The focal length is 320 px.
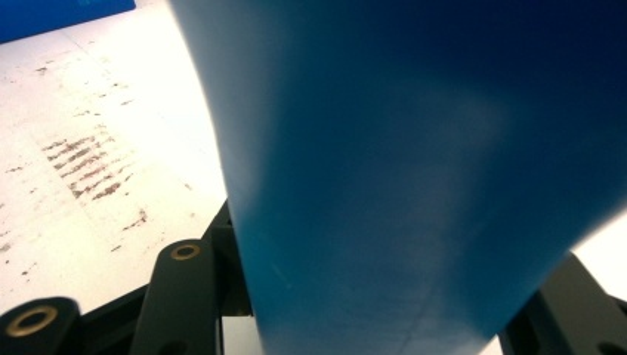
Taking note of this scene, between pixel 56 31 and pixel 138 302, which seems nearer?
pixel 138 302

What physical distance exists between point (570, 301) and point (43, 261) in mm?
215

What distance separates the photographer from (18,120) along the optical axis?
0.238 metres

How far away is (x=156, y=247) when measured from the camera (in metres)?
0.172

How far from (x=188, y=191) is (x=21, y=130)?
143 millimetres

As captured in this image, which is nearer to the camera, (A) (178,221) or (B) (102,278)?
(B) (102,278)

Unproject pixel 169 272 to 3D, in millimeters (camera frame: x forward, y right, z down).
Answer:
(69, -31, 21)

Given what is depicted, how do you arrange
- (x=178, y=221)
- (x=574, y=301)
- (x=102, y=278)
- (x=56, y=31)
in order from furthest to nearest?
(x=56, y=31) > (x=178, y=221) > (x=102, y=278) > (x=574, y=301)

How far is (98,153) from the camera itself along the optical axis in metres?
0.219

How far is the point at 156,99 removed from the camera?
0.263 m

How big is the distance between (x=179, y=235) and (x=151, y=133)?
96mm

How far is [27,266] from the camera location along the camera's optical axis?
0.162 meters

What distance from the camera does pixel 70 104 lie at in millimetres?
255

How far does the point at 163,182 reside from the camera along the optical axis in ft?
0.667

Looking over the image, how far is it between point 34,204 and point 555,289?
24.5 cm

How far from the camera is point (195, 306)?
0.060 m

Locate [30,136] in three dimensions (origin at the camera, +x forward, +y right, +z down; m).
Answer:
(0.226, -0.201, -0.029)

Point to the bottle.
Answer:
[413, 184]
